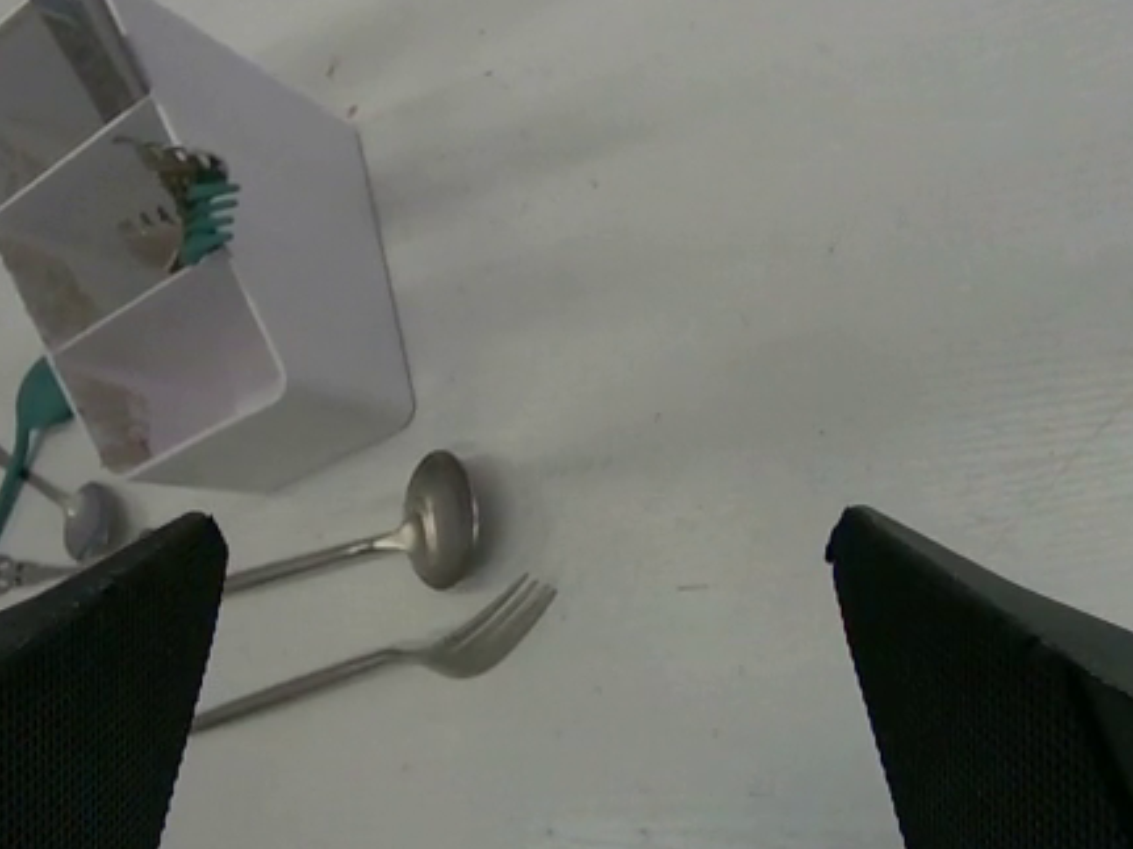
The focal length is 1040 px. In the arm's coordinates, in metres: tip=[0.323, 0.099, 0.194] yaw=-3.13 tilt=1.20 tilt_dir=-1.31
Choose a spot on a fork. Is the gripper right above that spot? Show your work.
Fork: pixel (485, 640)
Where the gripper would land: (876, 578)
Error right in the picture ≈ -0.135 m
Error up in the picture ≈ -0.016 m
Picture right, in the arm's axes = (cos(yaw), sin(yaw)) = (cos(-3.13), sin(-3.13)) = (-1.000, -0.012)
Picture up, in the arm's axes = (-sin(yaw), cos(yaw)) = (0.012, -1.000)
Move = error right × picture right + error up × picture up = -0.135 × (-1.000, -0.012) + (-0.016) × (0.012, -1.000) = (0.135, 0.018) m
New position = tip + move = (0.323, 0.099) + (0.135, 0.018) = (0.458, 0.117) m
Length of the move = √(0.135² + 0.018²) = 0.136 m
Lined up (within 0.02 m)? 0.136 ≥ 0.02, so no
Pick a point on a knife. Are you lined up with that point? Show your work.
Knife: pixel (106, 82)
Where the gripper would land: (876, 578)
Error right in the picture ≈ -0.202 m
Error up in the picture ≈ 0.161 m
Picture right, in the arm's axes = (cos(yaw), sin(yaw)) = (cos(-3.13), sin(-3.13)) = (-1.000, -0.012)
Picture up, in the arm's axes = (-sin(yaw), cos(yaw)) = (0.012, -1.000)
Move = error right × picture right + error up × picture up = -0.202 × (-1.000, -0.012) + 0.161 × (0.012, -1.000) = (0.204, -0.159) m
New position = tip + move = (0.323, 0.099) + (0.204, -0.159) = (0.527, -0.060) m
Length of the move = √(0.204² + (-0.159)²) = 0.259 m
Lined up (within 0.02 m)? 0.259 ≥ 0.02, so no
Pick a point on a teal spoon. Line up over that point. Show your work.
Teal spoon: pixel (40, 408)
Where the gripper would land: (876, 578)
Error right in the picture ≈ -0.395 m
Error up in the picture ≈ 0.096 m
Picture right, in the arm's axes = (cos(yaw), sin(yaw)) = (cos(-3.13), sin(-3.13)) = (-1.000, -0.012)
Picture up, in the arm's axes = (-sin(yaw), cos(yaw)) = (0.012, -1.000)
Move = error right × picture right + error up × picture up = -0.395 × (-1.000, -0.012) + 0.096 × (0.012, -1.000) = (0.396, -0.091) m
New position = tip + move = (0.323, 0.099) + (0.396, -0.091) = (0.719, 0.008) m
Length of the move = √(0.396² + (-0.091)²) = 0.406 m
Already lined up (within 0.02 m)? 0.406 ≥ 0.02, so no
